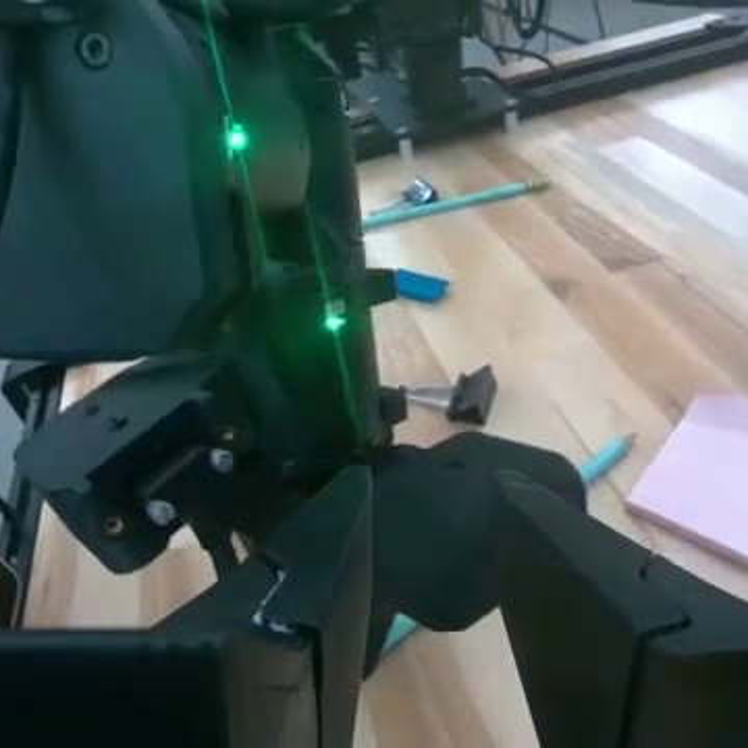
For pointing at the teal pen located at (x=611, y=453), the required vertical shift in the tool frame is down.
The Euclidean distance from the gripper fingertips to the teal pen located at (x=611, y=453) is 23.3cm.
